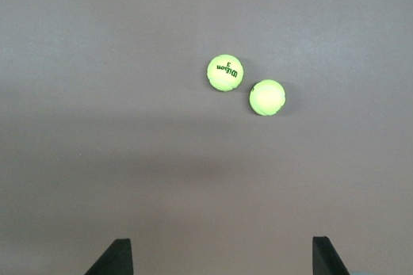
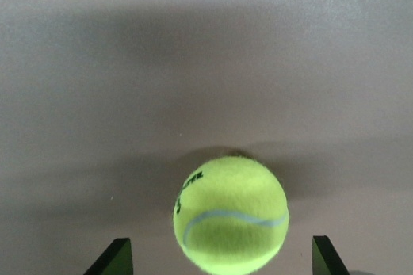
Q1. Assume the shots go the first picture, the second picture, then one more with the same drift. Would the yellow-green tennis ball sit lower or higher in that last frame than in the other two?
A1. lower

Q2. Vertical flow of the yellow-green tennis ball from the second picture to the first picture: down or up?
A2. up

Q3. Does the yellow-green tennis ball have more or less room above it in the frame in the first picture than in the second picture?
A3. less

